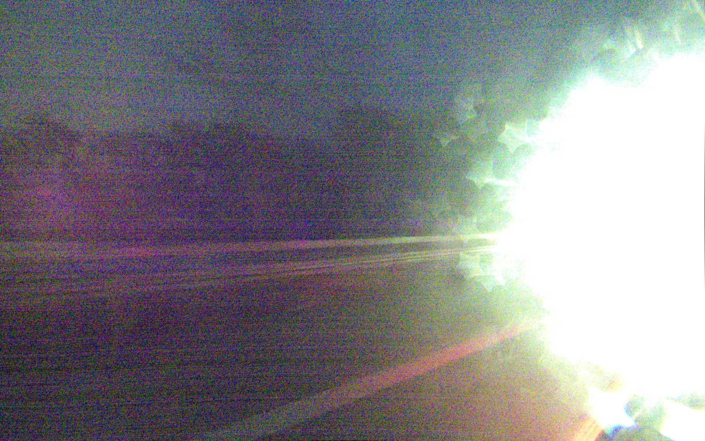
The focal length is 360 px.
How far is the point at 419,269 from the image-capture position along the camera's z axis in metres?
10.4

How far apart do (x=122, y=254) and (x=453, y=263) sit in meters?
8.82

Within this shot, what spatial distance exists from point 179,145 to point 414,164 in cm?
5115

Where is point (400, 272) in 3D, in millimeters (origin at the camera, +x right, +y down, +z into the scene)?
(1417, 1466, 9808)

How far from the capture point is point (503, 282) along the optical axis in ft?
30.6

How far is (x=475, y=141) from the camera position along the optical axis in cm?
7208

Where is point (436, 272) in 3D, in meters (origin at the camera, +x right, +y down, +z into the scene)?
(2.50, 1.53, 10.28)

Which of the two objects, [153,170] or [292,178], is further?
[153,170]

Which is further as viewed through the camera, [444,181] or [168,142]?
[444,181]

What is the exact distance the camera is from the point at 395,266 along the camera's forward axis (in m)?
9.99

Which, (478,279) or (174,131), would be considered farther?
(174,131)

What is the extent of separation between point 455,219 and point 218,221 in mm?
15520

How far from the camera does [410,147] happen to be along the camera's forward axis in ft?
196

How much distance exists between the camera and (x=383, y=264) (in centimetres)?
932

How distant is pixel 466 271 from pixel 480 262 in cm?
120

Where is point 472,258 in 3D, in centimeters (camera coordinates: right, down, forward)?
(406, 133, 1192)

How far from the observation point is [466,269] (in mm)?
11277

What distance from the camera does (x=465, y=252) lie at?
39.0ft

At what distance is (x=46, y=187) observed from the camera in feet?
238

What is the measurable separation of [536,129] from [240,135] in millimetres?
22826

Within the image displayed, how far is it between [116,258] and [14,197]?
5.64 m

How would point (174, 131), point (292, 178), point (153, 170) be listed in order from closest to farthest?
point (292, 178), point (174, 131), point (153, 170)

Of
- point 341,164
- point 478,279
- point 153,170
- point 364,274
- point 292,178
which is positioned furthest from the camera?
point 153,170
